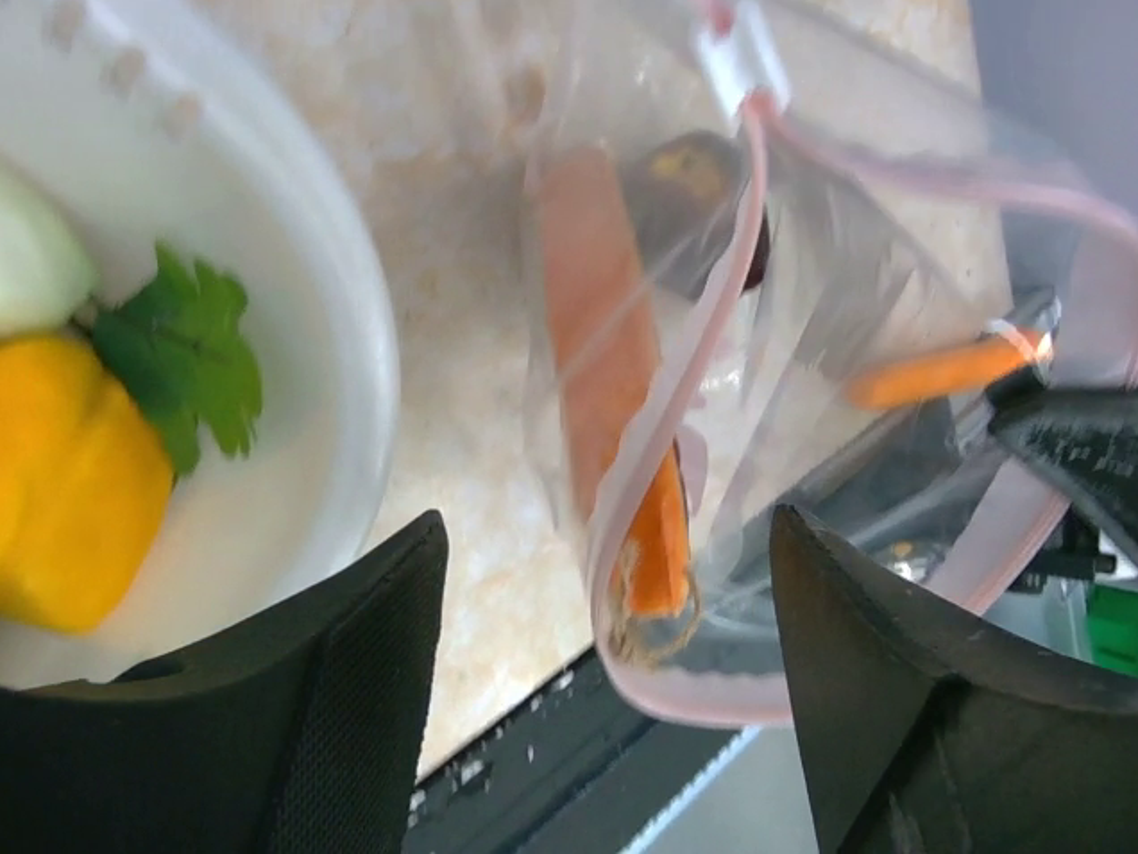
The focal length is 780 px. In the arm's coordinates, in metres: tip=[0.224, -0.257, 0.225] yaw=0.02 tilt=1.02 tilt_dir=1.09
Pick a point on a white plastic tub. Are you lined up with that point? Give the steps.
White plastic tub: pixel (92, 85)
Where the gripper would land if lowered straight down: (296, 459)
Error right in the picture ~ -0.078 m
Error up in the picture ~ 0.090 m
Picture right, in the arm's axes = (cos(yaw), sin(yaw)) = (cos(0.02), sin(0.02)) = (1.000, 0.020)
Picture up, in the arm's axes = (-sin(yaw), cos(yaw)) = (-0.020, 1.000)
Move = error right * picture right + error up * picture up = -0.078 * (1.000, 0.020) + 0.090 * (-0.020, 1.000) = (-0.080, 0.088) m
Target = tip + move = (0.224, -0.257) + (-0.080, 0.088) = (0.144, -0.169) m
Distance to move = sqrt((-0.080)**2 + 0.088**2) = 0.119 m
Lined up (within 0.02 m)? 0.119 >= 0.02, so no
